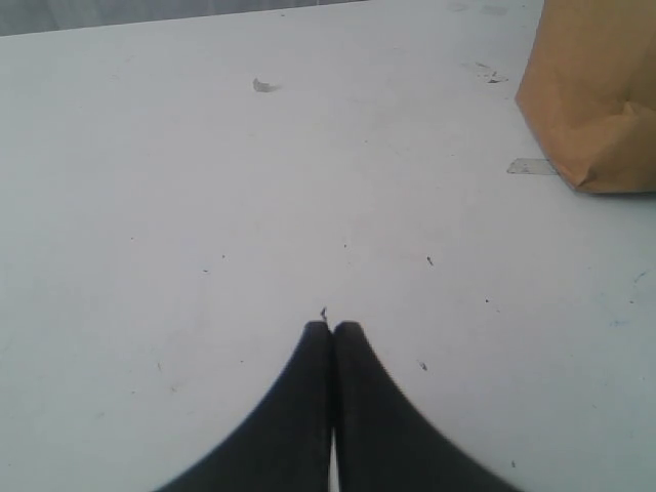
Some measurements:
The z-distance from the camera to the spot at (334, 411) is 9.3 cm.
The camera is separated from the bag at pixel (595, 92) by 32.4 cm.
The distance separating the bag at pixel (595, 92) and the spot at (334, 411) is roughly 31.0 cm.
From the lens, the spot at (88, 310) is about 29.9 cm away.
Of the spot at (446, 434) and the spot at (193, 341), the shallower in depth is the spot at (446, 434).
